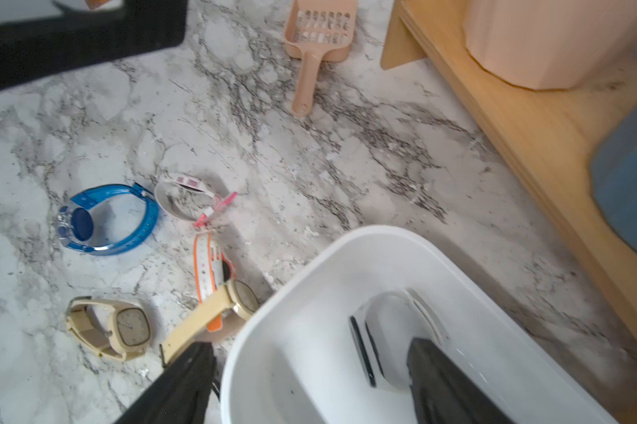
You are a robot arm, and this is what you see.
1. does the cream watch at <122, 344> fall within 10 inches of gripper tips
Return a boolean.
True
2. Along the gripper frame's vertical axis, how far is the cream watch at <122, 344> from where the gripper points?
3.4 inches down
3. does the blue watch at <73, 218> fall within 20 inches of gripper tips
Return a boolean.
True
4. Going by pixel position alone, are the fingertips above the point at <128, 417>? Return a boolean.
True
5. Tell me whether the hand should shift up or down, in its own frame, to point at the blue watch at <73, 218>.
Down
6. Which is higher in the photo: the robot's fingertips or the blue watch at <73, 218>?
The blue watch at <73, 218>
